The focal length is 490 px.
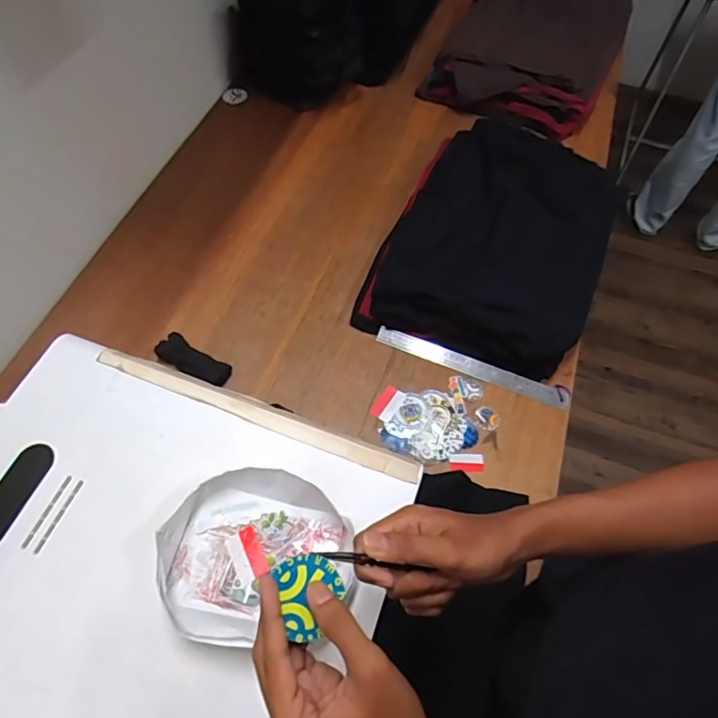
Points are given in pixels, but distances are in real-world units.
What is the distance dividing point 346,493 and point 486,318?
14.49 inches

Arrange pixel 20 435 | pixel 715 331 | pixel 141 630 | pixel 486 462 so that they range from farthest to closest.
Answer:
pixel 715 331 → pixel 486 462 → pixel 20 435 → pixel 141 630

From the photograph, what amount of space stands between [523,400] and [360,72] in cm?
85.8

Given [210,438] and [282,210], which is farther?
[282,210]

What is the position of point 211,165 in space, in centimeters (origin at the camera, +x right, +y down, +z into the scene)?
(-31.9, -41.9, 107.2)

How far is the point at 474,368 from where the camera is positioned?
0.825 meters

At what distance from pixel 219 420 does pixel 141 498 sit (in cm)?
11.9

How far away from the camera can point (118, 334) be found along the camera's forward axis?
0.855 m

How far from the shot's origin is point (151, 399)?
60.5cm

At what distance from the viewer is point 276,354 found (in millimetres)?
836

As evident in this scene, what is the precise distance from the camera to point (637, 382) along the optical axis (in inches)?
67.66

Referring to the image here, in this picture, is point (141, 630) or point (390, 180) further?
point (390, 180)

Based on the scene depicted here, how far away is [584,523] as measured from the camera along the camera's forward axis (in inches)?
15.46

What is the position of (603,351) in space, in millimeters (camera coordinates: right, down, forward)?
(867, -28, 1750)

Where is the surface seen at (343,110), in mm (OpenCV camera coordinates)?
(-34, -558, 1109)

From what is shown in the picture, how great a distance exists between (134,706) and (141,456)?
0.243 meters

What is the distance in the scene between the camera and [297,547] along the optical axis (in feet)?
1.724

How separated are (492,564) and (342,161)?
2.967 ft

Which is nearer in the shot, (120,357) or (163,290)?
(120,357)

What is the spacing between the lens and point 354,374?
0.824 meters

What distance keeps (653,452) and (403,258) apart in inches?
48.66

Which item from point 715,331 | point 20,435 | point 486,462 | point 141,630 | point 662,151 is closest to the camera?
point 141,630

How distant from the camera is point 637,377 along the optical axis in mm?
1725
